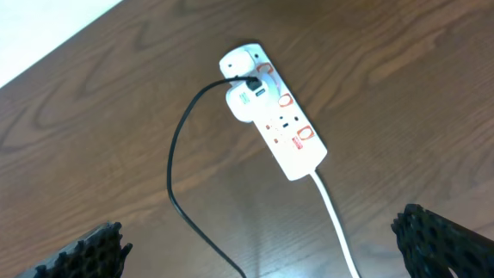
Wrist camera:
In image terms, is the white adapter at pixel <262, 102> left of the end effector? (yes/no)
no
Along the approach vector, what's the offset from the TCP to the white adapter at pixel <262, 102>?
Approximately 28.1 centimeters.
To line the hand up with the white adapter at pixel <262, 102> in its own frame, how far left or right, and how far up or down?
Right by 1.5 centimeters and down by 4.1 centimeters.
